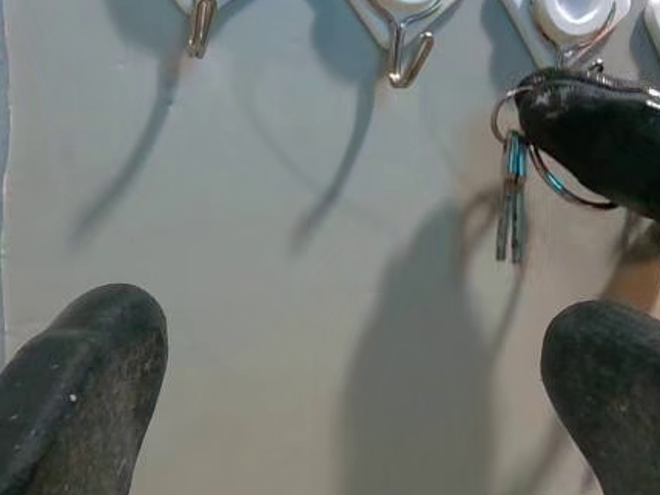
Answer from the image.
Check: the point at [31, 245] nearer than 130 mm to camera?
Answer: No.
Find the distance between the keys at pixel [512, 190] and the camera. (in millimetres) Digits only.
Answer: 230
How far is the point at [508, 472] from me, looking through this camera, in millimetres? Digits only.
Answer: 252
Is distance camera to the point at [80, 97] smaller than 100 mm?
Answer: No.
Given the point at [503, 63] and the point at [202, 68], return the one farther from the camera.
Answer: point at [503, 63]
